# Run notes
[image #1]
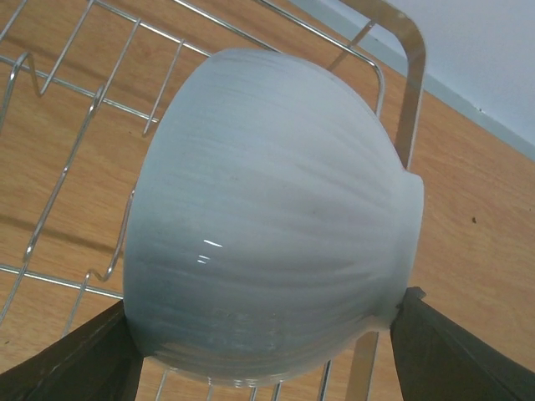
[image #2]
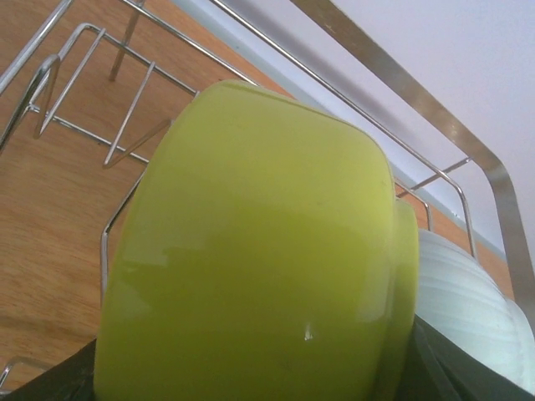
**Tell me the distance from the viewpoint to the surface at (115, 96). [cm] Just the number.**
20.3

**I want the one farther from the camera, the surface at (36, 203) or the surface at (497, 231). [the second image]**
surface at (497, 231)

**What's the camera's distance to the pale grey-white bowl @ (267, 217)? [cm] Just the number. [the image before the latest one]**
7.0

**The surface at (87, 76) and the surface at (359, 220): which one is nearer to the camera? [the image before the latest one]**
surface at (359, 220)

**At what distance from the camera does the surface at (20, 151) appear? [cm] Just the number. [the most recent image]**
16.3

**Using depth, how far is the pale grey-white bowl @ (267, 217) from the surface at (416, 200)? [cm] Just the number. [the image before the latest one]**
4.6

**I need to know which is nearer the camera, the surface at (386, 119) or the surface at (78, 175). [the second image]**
surface at (78, 175)

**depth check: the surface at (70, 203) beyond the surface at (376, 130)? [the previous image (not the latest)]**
Yes.

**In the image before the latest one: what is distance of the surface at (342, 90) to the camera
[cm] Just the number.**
8.6

